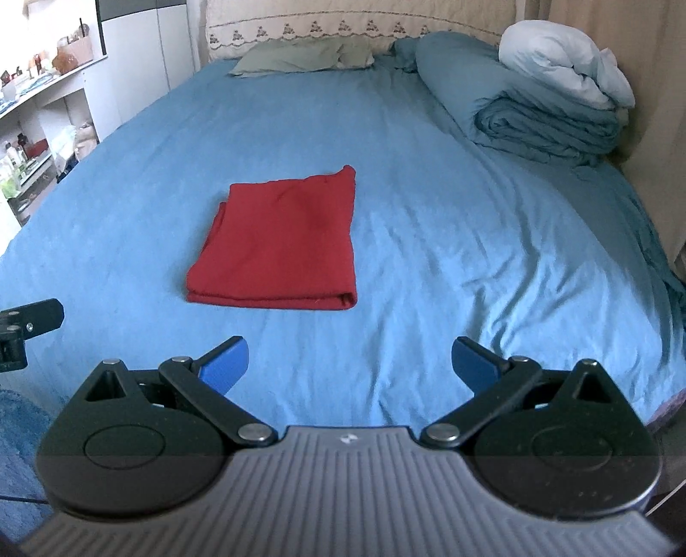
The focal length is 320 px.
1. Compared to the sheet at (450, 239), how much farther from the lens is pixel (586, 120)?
145 millimeters farther.
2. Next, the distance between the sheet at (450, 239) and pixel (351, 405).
Roughly 294 millimeters in a straight line.
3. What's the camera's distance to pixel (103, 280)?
I'd estimate 353 millimeters.
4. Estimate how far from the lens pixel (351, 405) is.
Around 281 millimeters.
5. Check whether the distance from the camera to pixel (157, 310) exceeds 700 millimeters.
No.
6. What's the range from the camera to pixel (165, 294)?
That's 348 millimeters.
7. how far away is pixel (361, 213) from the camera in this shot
491 millimeters, roughly.
